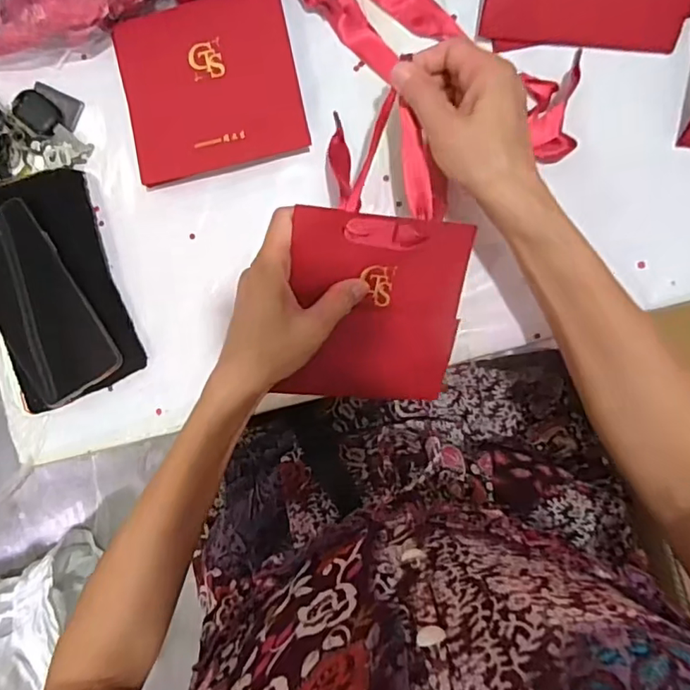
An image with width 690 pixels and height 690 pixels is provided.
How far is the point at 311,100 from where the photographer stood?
0.432m

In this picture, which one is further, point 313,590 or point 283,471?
point 283,471

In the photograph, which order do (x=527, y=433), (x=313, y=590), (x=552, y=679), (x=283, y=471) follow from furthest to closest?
(x=527, y=433) → (x=283, y=471) → (x=313, y=590) → (x=552, y=679)

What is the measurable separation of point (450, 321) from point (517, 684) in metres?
0.246

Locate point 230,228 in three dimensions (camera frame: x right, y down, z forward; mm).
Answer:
(-99, -98, 437)

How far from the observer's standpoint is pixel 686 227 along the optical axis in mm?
450

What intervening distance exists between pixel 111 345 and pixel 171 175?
150 millimetres

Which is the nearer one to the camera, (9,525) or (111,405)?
(111,405)

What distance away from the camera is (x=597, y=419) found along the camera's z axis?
1.296ft

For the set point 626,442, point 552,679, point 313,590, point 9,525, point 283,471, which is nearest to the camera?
point 552,679

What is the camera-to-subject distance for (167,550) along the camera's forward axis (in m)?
0.347

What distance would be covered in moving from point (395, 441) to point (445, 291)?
0.143m

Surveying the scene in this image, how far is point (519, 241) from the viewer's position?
14.58 inches

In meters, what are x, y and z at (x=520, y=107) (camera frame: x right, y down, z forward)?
(0.105, -0.151, 0.357)

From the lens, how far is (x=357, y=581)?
0.299 meters

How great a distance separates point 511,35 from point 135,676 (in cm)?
53.0

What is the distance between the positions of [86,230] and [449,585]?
0.374 meters

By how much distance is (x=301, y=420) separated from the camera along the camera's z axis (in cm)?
55.1

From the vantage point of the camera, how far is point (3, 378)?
1.430ft

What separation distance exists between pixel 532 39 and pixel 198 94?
0.863ft

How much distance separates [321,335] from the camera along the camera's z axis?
1.187 ft

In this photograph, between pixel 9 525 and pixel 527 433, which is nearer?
pixel 527 433

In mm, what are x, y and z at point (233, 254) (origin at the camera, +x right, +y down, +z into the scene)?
(-97, -77, 440)
